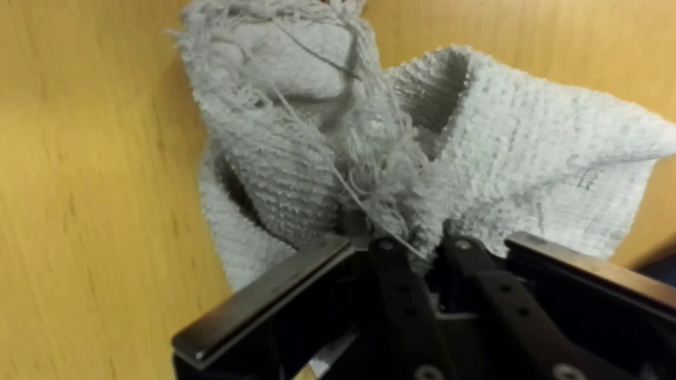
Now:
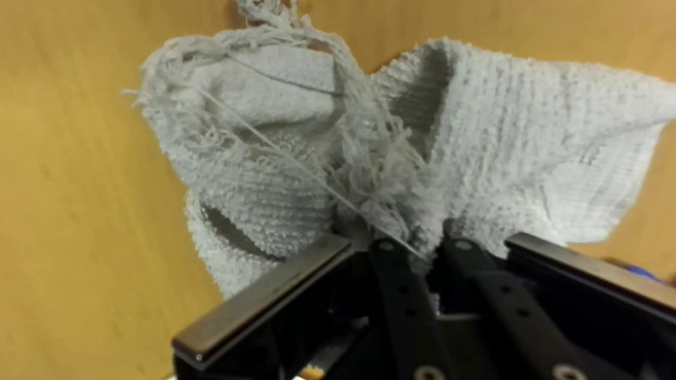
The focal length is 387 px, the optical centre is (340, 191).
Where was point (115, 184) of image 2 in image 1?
[20, 238]
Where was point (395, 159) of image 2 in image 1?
moved
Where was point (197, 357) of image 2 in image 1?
on the gripper
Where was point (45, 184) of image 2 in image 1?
out of view
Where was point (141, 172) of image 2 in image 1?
[44, 228]
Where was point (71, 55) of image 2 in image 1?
out of view
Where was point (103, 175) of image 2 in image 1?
[9, 228]
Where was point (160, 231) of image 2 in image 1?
[58, 284]
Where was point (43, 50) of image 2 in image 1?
out of view
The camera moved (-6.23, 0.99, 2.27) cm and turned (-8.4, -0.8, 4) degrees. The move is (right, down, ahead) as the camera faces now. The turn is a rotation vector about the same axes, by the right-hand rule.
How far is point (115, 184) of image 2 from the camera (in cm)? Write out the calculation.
Same point in image 1: (20, 238)
Lens distortion: small
Without the rotation = (20, 238) rotated by (8.4, 0.8, -4) degrees = (34, 202)
Shift in x = 34 - 115 = -81 px
Pixels from centre = 34 - 340 = -306 px
Depth = (focal length * move right - pixels from centre * move ahead) / shift = (387 * (-6.23) - (-306) * 2.27) / (-81) = (-2411.01 - (-694.62)) / (-81) = -1716.39 / (-81) = 21.2 cm
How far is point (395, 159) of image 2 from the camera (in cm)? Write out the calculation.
Same point in image 1: it moved, so can't triangulate
Estimated depth ≈ 14.1 cm
